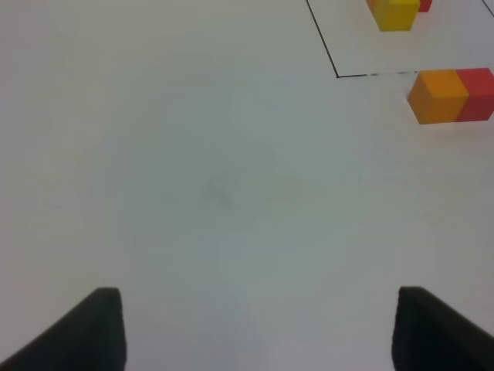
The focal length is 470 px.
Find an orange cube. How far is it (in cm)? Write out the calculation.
Location: (438, 96)
Edge pixels: (408, 98), (469, 94)
Apparent span = sqrt((469 - 408)^2 + (98 - 94)^2) = 61 px
True span: about 6.2 cm
Depth = focal length * true span / apparent span = 470 * 6.2 / 61 = 47.8 cm
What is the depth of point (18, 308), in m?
0.365
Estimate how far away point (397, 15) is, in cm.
58.5
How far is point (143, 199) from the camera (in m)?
0.431
